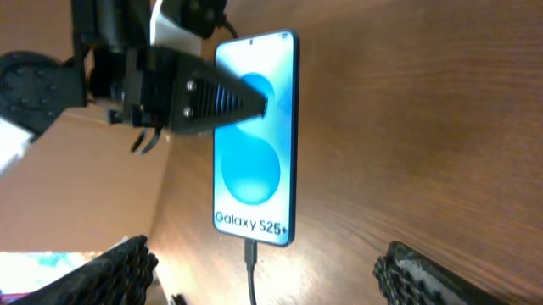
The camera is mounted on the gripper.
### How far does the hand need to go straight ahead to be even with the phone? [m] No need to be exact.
0.12m more.

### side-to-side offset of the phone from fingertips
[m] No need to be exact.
Something like 0.01m left.

